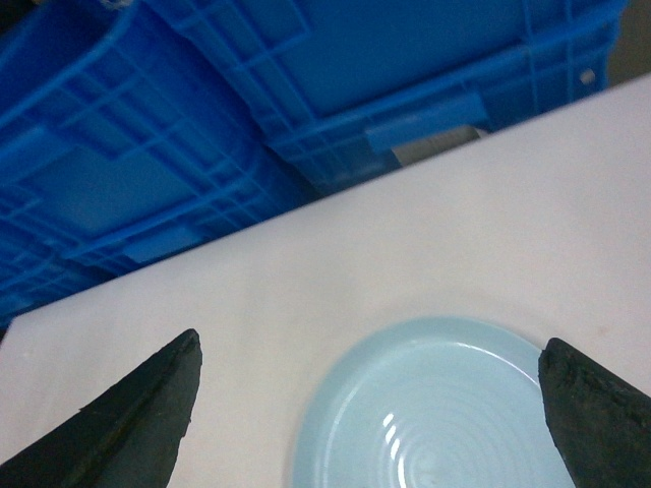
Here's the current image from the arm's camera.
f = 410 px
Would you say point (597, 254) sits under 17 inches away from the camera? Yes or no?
yes
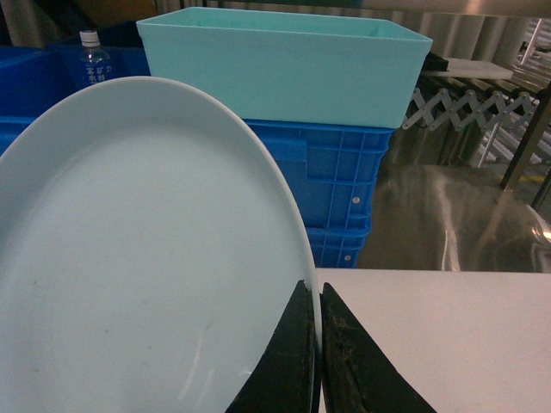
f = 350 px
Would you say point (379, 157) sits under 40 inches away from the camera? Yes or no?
yes
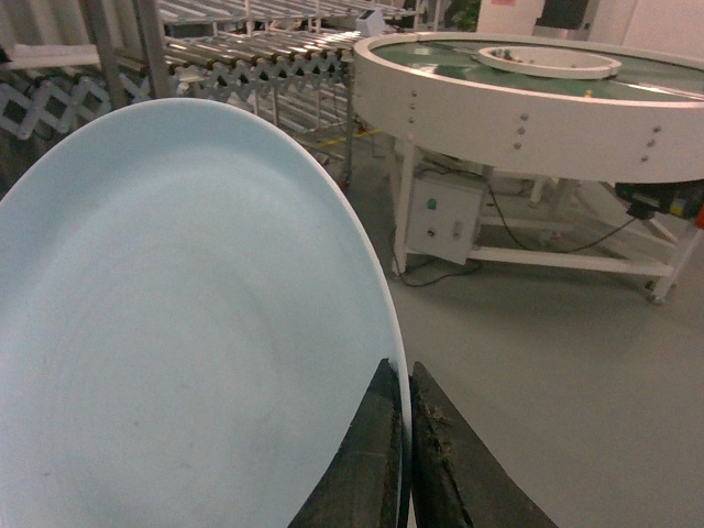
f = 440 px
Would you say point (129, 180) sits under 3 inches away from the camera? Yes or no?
no
